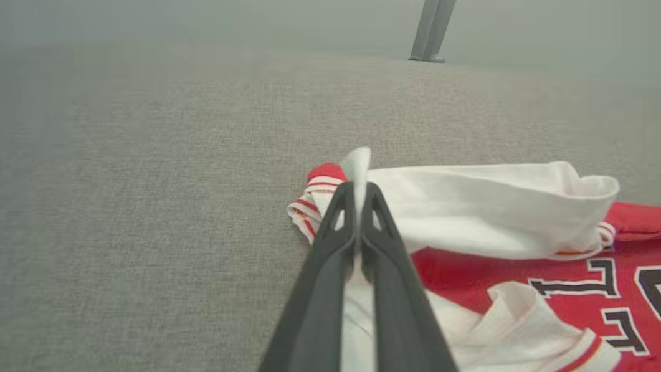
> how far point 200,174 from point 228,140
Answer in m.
The distance is about 0.038 meters.
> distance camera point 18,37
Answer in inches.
Roughly 23.8 inches.
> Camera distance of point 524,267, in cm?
That's 17.6 centimeters.
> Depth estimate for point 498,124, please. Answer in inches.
I'd estimate 11.0 inches.
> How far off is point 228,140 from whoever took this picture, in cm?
Close to 23.6 centimeters.
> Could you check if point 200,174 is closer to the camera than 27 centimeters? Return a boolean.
True
